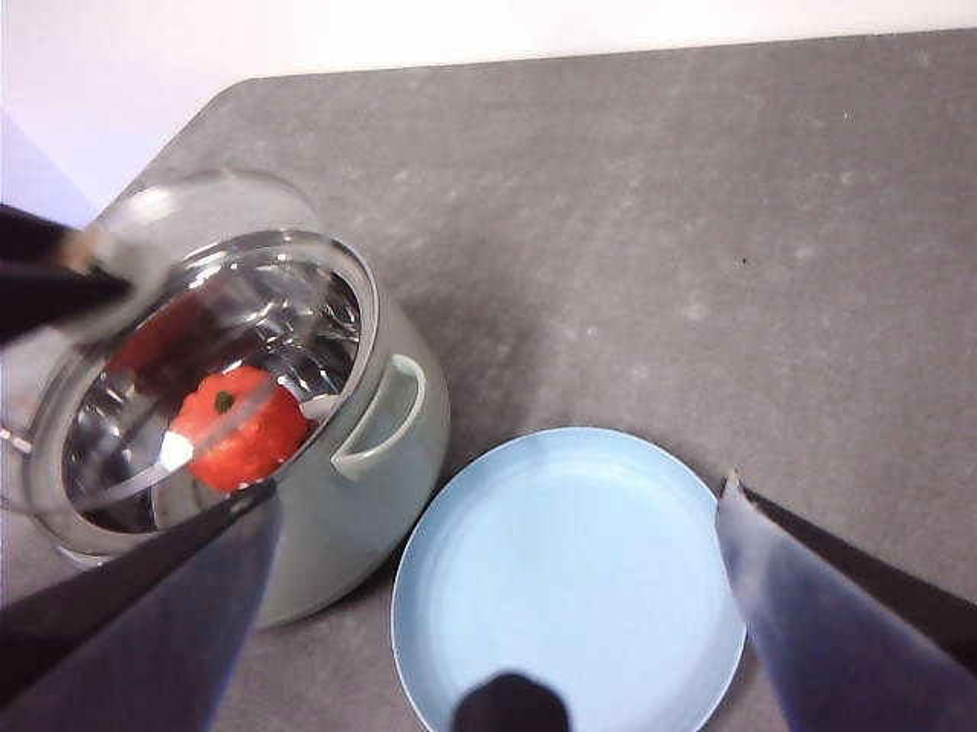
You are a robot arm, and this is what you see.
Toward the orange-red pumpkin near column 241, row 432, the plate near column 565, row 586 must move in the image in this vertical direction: up.
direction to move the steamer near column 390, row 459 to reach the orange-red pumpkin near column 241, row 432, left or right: left
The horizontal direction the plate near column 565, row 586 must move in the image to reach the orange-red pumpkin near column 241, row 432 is left.
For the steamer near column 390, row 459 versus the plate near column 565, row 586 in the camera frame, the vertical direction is up.
